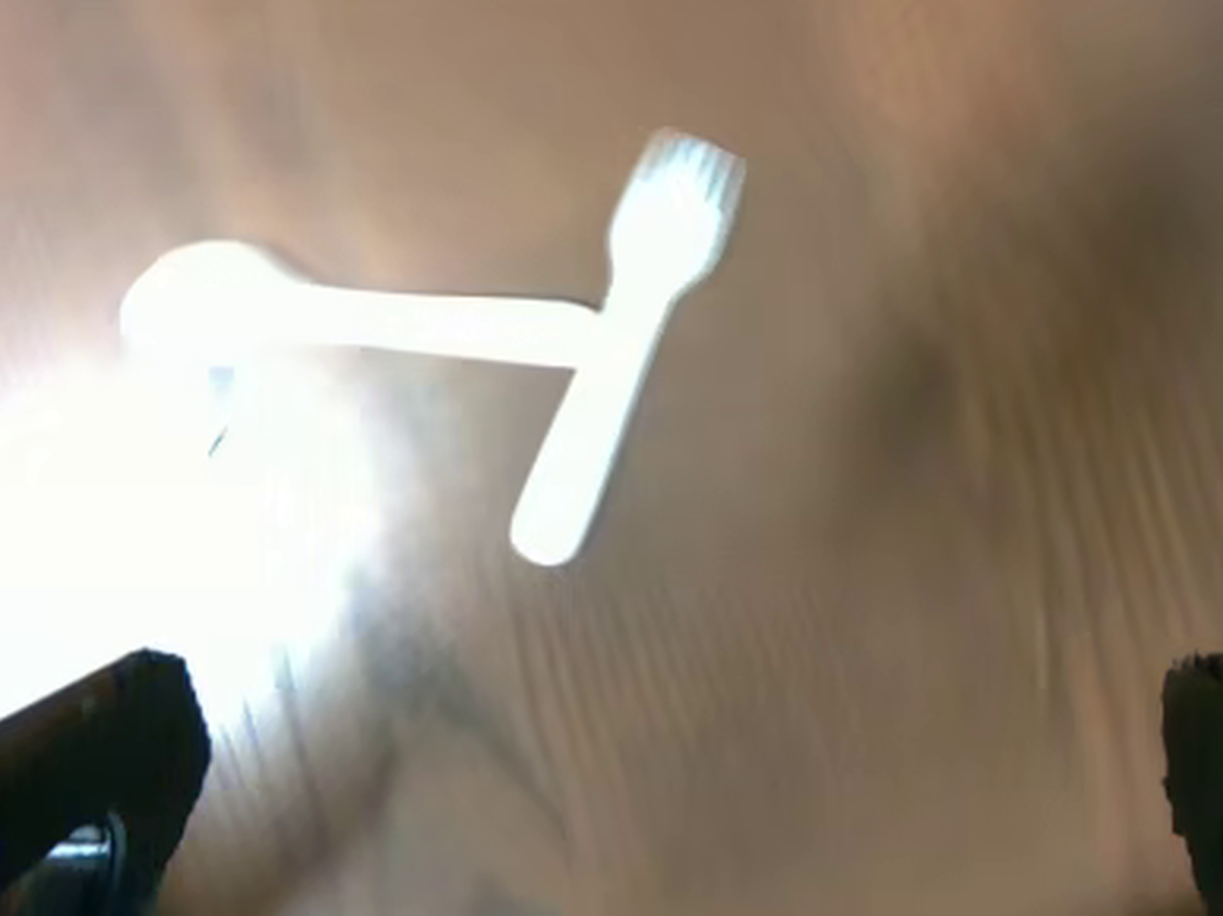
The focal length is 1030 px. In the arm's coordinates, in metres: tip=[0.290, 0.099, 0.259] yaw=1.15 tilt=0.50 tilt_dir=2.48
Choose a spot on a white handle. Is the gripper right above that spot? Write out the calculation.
White handle: pixel (583, 443)
Going straight down, the gripper lands at: (568, 467)
Offset right in the image ≈ 0.005 m
Offset up in the image ≈ 0.009 m
Image right, in the arm's axes = (cos(yaw), sin(yaw)) = (cos(1.15), sin(1.15)) = (0.408, 0.913)
Image up, in the arm's axes = (-sin(yaw), cos(yaw)) = (-0.913, 0.408)
Move = offset right × image right + offset up × image up = 0.005 × (0.408, 0.913) + 0.009 × (-0.913, 0.408) = (-0.006, 0.008) m
New position = tip + move = (0.290, 0.099) + (-0.006, 0.008) = (0.284, 0.107) m
Distance to move = √((-0.006)² + 0.008²) = 0.010 m
Lined up (within 0.02 m)? 0.010 < 0.02, so yes
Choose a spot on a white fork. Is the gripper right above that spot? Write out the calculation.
White fork: pixel (674, 216)
Going straight down, the gripper lands at: (568, 467)
Offset right in the image ≈ 0.036 m
Offset up in the image ≈ 0.091 m
Image right, in the arm's axes = (cos(yaw), sin(yaw)) = (cos(1.15), sin(1.15)) = (0.408, 0.913)
Image up, in the arm's axes = (-sin(yaw), cos(yaw)) = (-0.913, 0.408)
Move = offset right × image right + offset up × image up = 0.036 × (0.408, 0.913) + 0.091 × (-0.913, 0.408) = (-0.068, 0.070) m
New position = tip + move = (0.290, 0.099) + (-0.068, 0.070) = (0.222, 0.169) m
Distance to move = √((-0.068)² + 0.070²) = 0.098 m
Lined up (within 0.02 m)? 0.098 ≥ 0.02, so no
